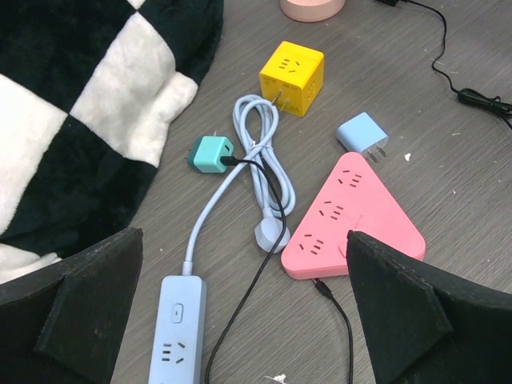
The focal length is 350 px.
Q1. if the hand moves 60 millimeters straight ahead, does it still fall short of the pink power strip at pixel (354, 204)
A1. Yes.

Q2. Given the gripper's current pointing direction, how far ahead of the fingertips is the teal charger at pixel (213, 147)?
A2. 22.5 centimeters.

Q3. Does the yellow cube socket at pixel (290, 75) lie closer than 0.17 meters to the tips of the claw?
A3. No.

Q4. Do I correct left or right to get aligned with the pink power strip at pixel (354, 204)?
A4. Right.

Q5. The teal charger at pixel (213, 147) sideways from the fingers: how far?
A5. Left by 4.1 centimeters.

